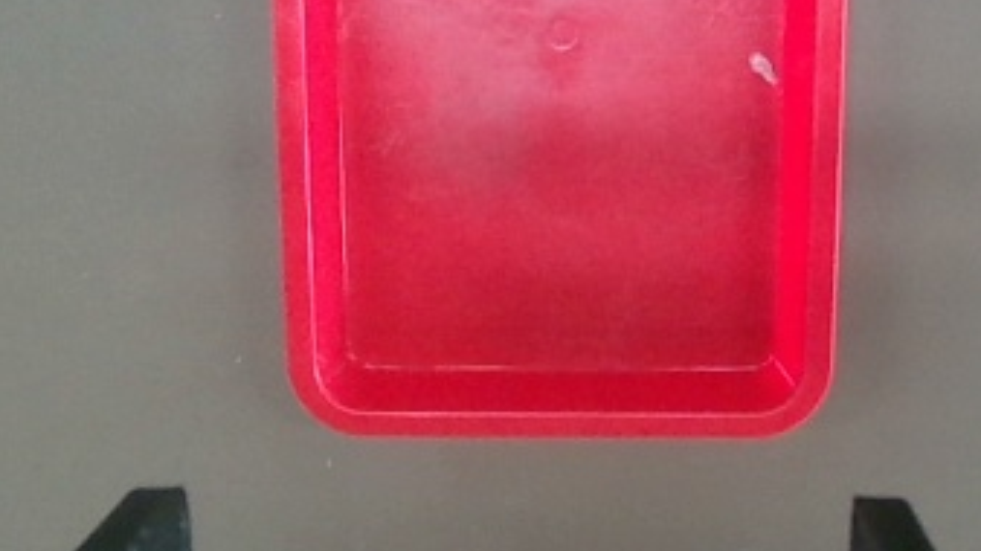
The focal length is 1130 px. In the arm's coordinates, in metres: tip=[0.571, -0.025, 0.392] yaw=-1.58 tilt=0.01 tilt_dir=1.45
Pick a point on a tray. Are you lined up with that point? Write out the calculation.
Tray: at (558, 76)
Spot straight below the gripper: (584, 141)
Gap right in the picture: about -0.012 m
Gap up in the picture: about 0.032 m
Picture right, in the arm's axes = (cos(yaw), sin(yaw)) = (cos(-1.58), sin(-1.58)) = (-0.009, -1.000)
Picture up, in the arm's axes = (-sin(yaw), cos(yaw)) = (1.000, -0.009)
Move = gap right * picture right + gap up * picture up = -0.012 * (-0.009, -1.000) + 0.032 * (1.000, -0.009) = (0.032, 0.012) m
New position = tip + move = (0.571, -0.025) + (0.032, 0.012) = (0.603, -0.013) m
Distance to move = sqrt(0.032^2 + 0.012^2) = 0.034 m
Lined up (within 0.02 m)? 0.034 >= 0.02, so no
